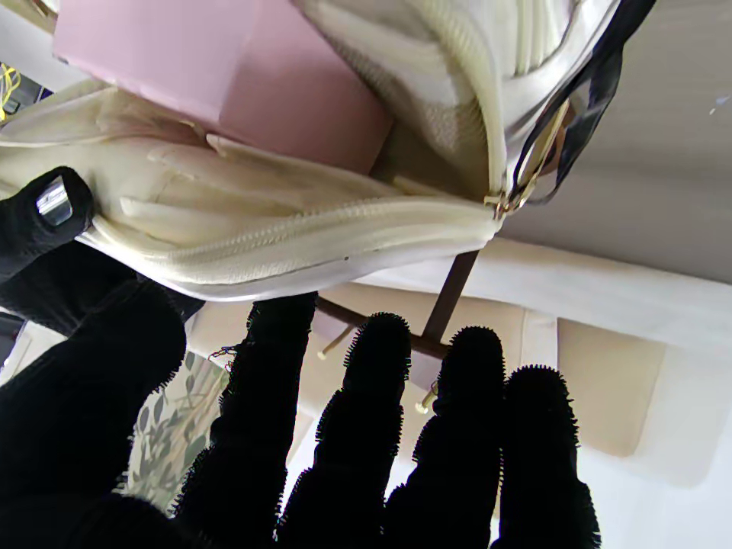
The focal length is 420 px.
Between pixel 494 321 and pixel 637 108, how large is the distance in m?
0.275

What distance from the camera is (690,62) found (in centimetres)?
20.5

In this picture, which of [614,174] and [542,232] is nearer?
[614,174]

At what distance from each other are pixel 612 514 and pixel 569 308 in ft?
0.646

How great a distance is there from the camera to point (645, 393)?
1.353ft

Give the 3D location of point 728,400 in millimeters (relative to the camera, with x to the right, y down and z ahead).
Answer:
(313, 110, 395)

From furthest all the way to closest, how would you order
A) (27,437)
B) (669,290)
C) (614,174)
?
(669,290)
(614,174)
(27,437)

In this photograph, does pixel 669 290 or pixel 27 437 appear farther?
pixel 669 290

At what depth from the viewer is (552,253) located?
19.94 inches

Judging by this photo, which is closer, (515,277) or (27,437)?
(27,437)

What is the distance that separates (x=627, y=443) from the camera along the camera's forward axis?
40.9 centimetres

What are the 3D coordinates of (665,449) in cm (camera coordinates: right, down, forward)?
(26.6, 15.7, 39.9)

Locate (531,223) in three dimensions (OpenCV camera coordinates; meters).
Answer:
(0.176, -0.054, 0.477)

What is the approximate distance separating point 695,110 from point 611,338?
0.865ft

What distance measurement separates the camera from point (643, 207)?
352 mm

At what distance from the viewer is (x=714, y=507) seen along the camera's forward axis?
379 millimetres

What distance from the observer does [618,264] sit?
0.474 meters

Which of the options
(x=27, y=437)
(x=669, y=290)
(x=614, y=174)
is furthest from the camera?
(x=669, y=290)

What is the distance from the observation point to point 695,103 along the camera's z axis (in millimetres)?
229

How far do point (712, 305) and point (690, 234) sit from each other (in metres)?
0.105

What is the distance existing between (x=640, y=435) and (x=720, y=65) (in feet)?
1.076

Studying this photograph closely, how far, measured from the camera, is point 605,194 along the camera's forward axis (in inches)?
14.01

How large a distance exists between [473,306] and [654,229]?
0.608 feet
